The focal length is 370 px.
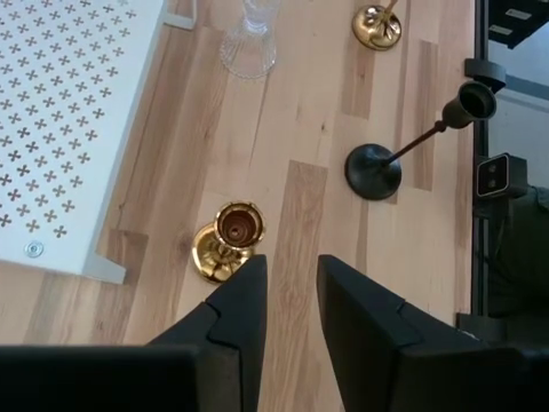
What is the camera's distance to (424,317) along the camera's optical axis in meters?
0.069

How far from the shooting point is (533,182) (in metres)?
1.468

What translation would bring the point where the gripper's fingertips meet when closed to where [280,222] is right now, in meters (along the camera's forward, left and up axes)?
(0.300, -0.001, 0.002)

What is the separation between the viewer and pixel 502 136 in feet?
4.901

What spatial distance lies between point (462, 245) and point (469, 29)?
0.316 m

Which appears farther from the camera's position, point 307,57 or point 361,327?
point 307,57

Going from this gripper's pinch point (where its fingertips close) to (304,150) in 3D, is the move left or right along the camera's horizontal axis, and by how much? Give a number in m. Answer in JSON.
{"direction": "right", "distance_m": 0.029}

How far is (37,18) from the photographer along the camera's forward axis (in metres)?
0.250

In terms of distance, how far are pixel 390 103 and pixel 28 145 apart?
0.404m

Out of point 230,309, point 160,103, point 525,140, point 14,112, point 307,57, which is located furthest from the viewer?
point 525,140

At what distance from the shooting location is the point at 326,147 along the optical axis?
44.4cm

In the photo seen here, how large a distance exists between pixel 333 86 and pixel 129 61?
27.9cm

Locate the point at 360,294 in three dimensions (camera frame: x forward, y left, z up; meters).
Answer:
(0.079, -0.018, -0.019)

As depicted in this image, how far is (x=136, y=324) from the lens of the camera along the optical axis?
355 mm

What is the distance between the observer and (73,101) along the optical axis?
240 millimetres

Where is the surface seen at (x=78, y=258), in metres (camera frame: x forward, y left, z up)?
(0.217, 0.118, -0.031)

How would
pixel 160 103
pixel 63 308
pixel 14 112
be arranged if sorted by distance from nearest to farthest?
pixel 14 112
pixel 63 308
pixel 160 103

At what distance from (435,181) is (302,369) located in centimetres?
27.2

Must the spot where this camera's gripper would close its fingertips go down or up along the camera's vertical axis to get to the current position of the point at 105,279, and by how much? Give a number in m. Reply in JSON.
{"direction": "down", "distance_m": 0.049}

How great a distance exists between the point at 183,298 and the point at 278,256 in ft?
0.353

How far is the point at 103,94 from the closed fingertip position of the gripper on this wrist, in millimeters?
206

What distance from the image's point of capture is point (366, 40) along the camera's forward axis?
0.489m

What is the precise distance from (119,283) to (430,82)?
45.3cm

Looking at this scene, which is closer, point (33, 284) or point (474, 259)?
point (33, 284)

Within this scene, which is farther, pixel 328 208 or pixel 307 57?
pixel 307 57

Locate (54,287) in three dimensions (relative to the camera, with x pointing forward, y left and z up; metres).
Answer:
(0.348, 0.213, -0.079)

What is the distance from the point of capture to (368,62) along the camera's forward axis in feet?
1.598
